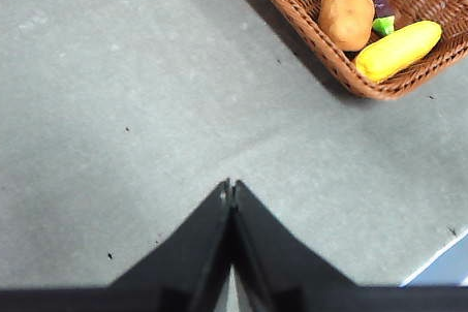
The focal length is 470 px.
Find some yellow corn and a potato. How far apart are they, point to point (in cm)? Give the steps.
Yellow corn: pixel (403, 48), depth ~ 50.1 cm
Potato: pixel (348, 7), depth ~ 50.4 cm
Gap in the image plane ~ 7.2 cm
Depth gap = 50.4 - 50.1 = 0.3 cm
Total distance = sqrt(gap in the image plane**2 + depth gap**2) = sqrt(7.2**2 + 0.3**2) = 7.2 cm
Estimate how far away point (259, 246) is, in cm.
9.1
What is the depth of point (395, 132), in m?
0.504
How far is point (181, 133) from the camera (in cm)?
46.2
